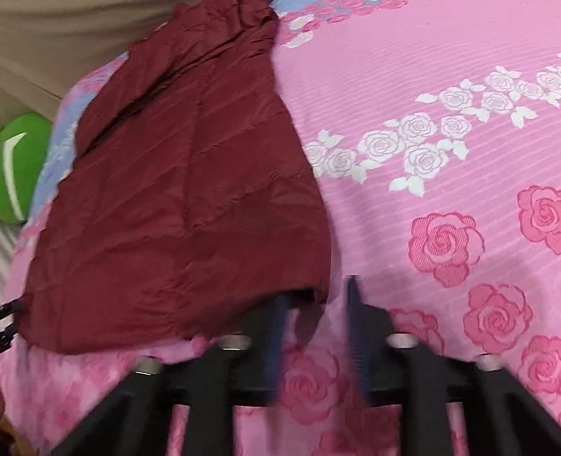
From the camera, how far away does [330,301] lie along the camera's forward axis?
141mm

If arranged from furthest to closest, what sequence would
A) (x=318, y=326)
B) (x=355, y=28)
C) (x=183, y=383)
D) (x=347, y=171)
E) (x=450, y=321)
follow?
(x=355, y=28) > (x=347, y=171) > (x=318, y=326) > (x=450, y=321) > (x=183, y=383)

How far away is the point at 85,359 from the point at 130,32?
2.290ft

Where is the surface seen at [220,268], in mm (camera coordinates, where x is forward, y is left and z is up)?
(164, 35, -23)

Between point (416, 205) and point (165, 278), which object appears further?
point (165, 278)

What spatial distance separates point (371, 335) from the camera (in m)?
0.085

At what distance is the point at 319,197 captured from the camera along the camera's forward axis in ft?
0.550

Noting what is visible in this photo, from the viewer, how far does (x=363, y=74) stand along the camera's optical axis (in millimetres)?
212

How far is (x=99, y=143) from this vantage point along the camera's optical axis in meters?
0.457

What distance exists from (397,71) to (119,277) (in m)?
0.268

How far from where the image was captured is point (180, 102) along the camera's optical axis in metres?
0.319

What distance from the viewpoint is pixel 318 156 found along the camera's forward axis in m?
0.189

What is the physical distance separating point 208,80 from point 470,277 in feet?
1.101

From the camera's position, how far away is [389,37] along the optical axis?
0.223m

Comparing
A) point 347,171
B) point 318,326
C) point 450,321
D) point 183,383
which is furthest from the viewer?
point 347,171

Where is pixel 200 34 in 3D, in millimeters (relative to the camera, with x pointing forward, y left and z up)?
(387, 142, 312)

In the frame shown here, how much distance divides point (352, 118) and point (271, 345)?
0.166 metres

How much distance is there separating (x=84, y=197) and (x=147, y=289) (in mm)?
288

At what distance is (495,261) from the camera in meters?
0.107

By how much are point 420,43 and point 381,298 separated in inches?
8.81

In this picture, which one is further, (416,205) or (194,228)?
(194,228)

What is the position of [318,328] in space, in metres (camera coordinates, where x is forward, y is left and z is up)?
(0.138, -0.018, -0.050)

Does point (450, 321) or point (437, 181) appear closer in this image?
point (450, 321)
